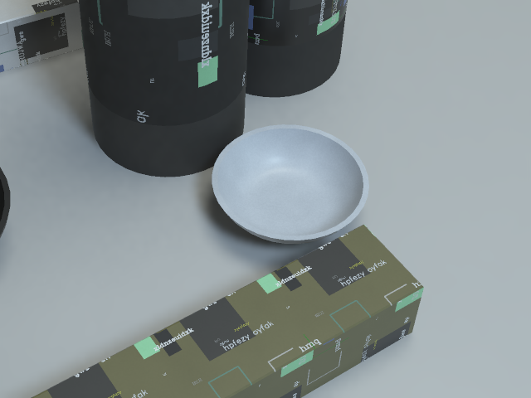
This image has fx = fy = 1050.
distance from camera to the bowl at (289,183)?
0.579 m
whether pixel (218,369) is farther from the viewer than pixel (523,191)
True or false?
False
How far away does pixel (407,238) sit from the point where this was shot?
0.562 m
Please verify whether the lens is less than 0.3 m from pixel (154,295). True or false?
False
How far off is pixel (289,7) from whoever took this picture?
0.581 m
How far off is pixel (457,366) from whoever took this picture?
0.509 m
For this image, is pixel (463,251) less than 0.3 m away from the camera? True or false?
False
